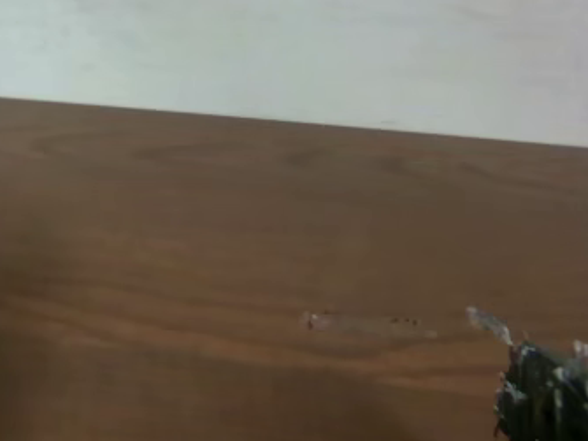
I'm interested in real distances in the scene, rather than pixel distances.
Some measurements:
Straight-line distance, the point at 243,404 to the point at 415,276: 0.17 m.
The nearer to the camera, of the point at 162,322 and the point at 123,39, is the point at 162,322.
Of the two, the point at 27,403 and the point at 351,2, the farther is the point at 351,2.
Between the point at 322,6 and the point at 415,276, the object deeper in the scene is the point at 322,6.
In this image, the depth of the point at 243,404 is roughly 0.30 m.
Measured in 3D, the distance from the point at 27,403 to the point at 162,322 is 0.09 m.
